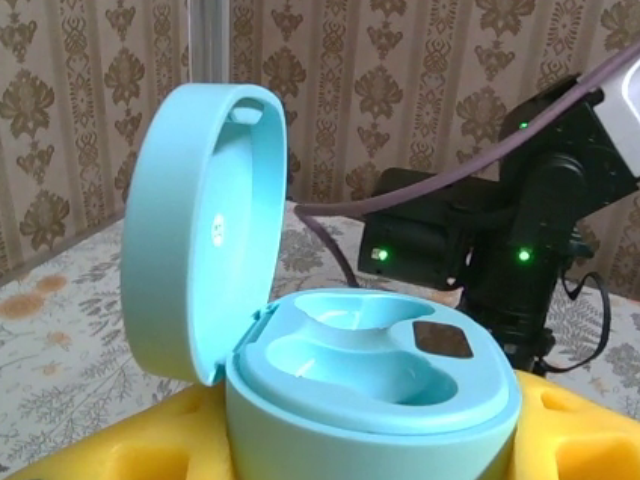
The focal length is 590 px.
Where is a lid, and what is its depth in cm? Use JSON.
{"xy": [237, 135], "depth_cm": 9.7}
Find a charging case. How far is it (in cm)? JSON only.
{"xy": [415, 369], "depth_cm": 8.2}
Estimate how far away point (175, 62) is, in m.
0.810
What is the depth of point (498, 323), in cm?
36.5
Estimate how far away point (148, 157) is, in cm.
7.3
